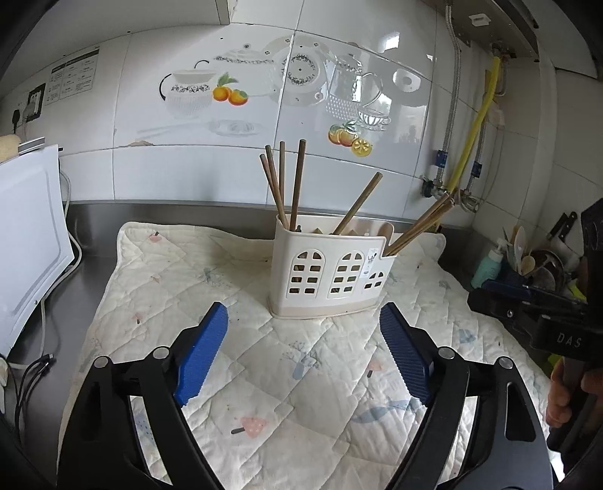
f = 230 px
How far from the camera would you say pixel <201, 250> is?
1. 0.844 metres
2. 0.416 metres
2
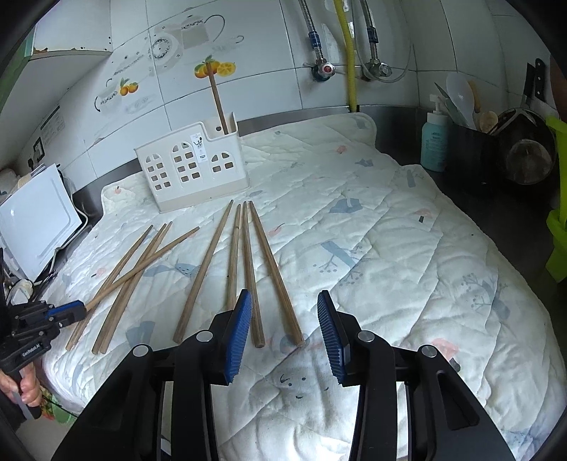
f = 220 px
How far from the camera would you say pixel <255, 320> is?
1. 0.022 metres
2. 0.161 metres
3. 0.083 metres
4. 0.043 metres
2
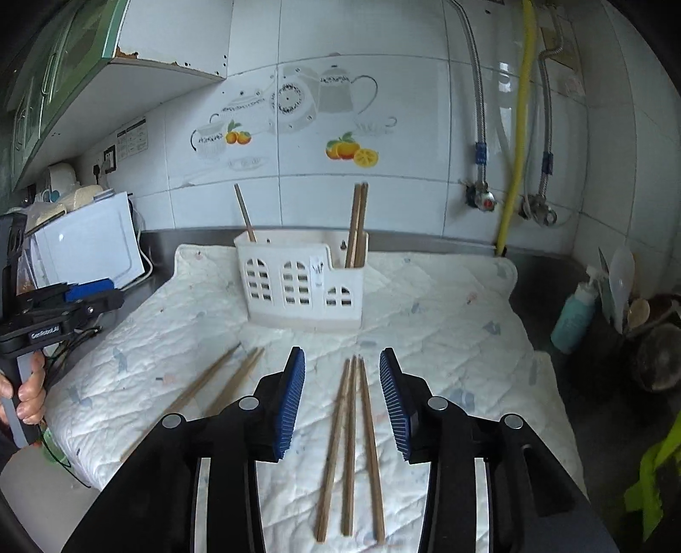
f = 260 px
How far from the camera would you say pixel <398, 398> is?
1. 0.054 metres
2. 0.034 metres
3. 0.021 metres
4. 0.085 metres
4
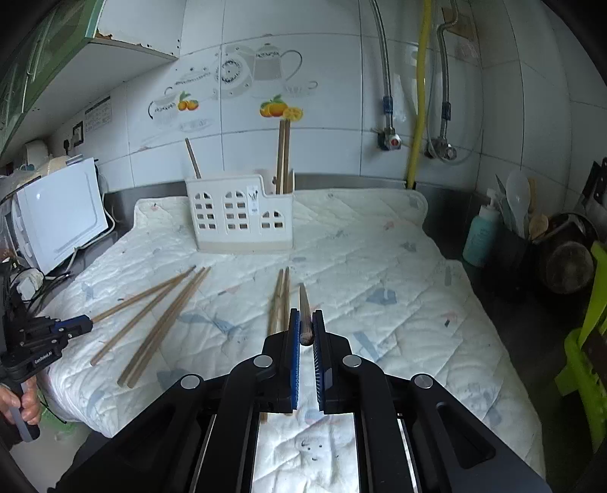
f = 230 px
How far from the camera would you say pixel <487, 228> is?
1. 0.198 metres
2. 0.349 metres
2
